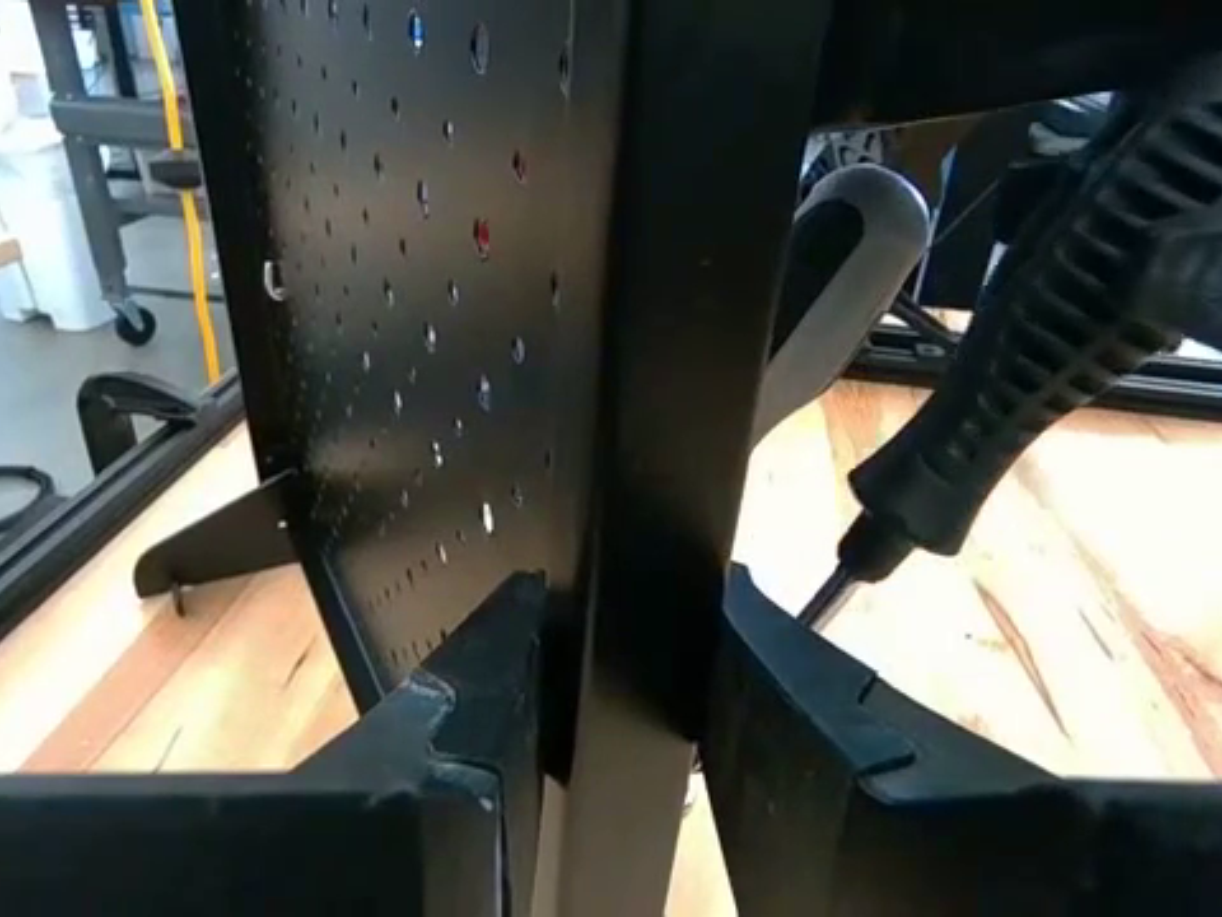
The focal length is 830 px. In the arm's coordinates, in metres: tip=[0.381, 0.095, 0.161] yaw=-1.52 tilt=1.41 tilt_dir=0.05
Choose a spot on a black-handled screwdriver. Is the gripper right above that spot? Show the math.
Black-handled screwdriver: at (1207, 141)
Going straight down, the gripper lands: below the image
Error right in the image ≈ 0.076 m
Error up in the image ≈ 0.031 m
Image right, in the arm's axes = (cos(yaw), sin(yaw)) = (cos(-1.52), sin(-1.52)) = (0.051, -0.999)
Image up, in the arm's axes = (-sin(yaw), cos(yaw)) = (0.999, 0.051)
Move = error right × image right + error up × image up = 0.076 × (0.051, -0.999) + 0.031 × (0.999, 0.051) = (0.035, -0.074) m
Goal = tip + move = (0.381, 0.095) + (0.035, -0.074) = (0.416, 0.021) m
Length of the move = √(0.035² + (-0.074)²) = 0.082 m
Lined up (within 0.02 m)? 0.082 ≥ 0.02, so no
